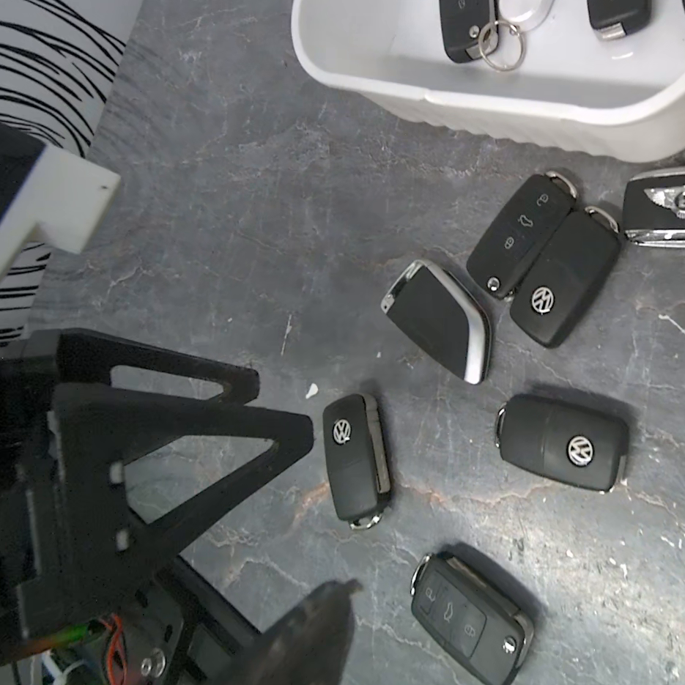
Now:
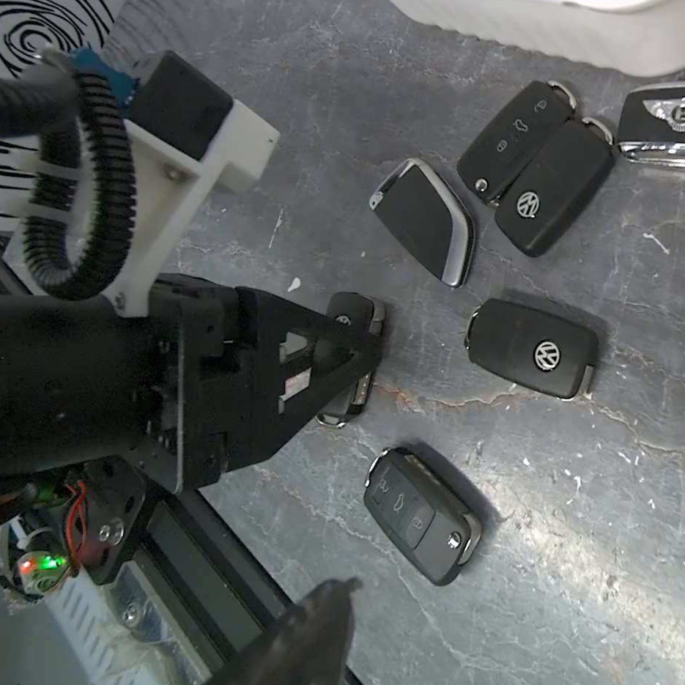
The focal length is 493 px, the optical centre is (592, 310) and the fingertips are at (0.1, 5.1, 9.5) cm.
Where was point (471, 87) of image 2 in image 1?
[468, 179]
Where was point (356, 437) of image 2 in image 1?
[393, 541]
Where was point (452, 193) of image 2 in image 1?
[463, 290]
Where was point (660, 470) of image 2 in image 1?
out of view
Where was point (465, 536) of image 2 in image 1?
[520, 639]
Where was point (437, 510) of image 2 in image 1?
[488, 615]
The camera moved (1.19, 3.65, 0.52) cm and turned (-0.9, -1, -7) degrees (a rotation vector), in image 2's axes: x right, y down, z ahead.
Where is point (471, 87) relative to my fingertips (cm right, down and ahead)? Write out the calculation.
Match in image 1: (468, 179)
Lens distortion: small, but non-square pixels can throw off triangulation
Depth by eye ~ 28.9 cm
Right of the camera ~ -7.1 cm
Down from the camera ~ -12.2 cm
From the fingertips = (right, down, depth) - fingertips = (-7.1, -12.2, 28.9) - (0.1, 5.1, 9.5) = (-7.2, -17.3, 19.4) cm
Between the fingers? no
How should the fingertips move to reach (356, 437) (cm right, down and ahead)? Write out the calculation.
Match in image 1: (393, 541)
Lens distortion: small, but non-square pixels can throw off triangulation
Depth by eye ~ 27.5 cm
Right of the camera ~ -13.2 cm
Down from the camera ~ 6.6 cm
From the fingertips = (right, down, depth) - fingertips = (-13.2, 6.6, 27.5) - (0.1, 5.1, 9.5) = (-13.3, 1.5, 18.0) cm
Between the fingers? no
